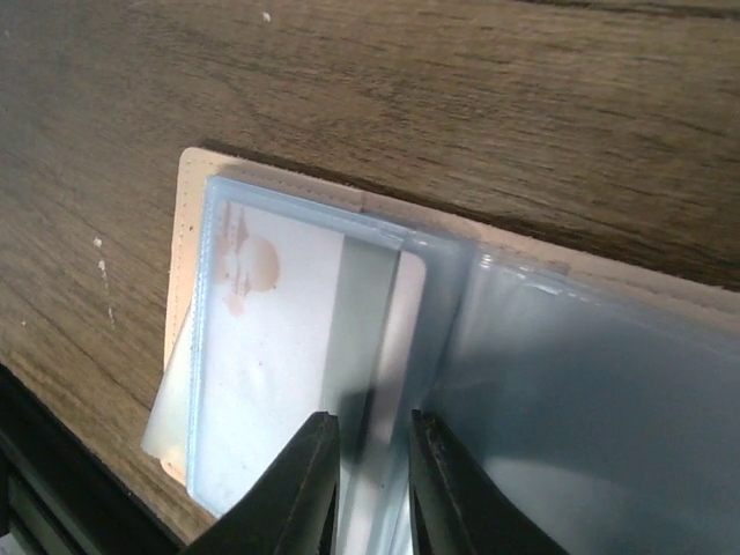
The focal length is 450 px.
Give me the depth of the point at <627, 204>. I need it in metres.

0.072 metres

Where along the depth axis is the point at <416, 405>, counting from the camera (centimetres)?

9.2 centimetres

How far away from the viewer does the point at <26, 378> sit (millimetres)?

211 millimetres

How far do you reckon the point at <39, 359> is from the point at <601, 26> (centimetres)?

23.7 centimetres

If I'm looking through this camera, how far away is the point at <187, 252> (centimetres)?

13.1 centimetres

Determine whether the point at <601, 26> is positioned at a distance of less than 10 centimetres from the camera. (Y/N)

Y

